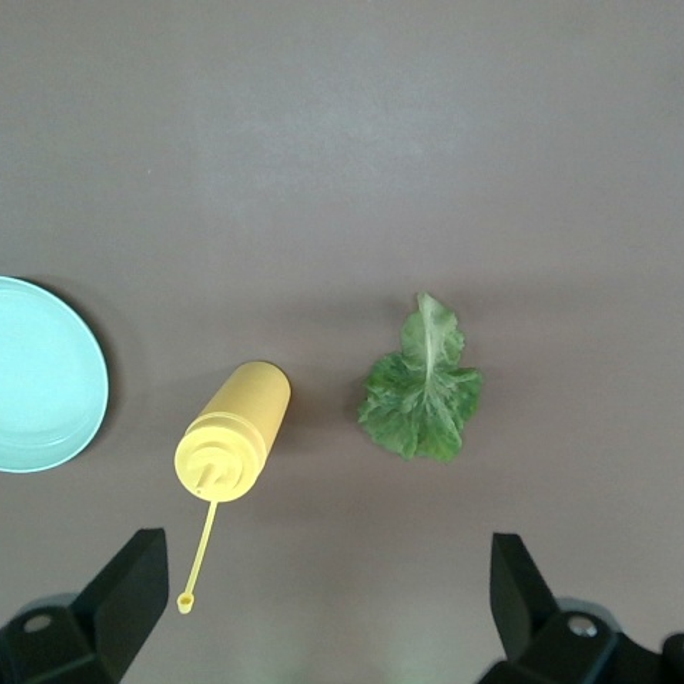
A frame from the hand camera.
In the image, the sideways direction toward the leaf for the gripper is right.
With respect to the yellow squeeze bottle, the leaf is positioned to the right in the frame.
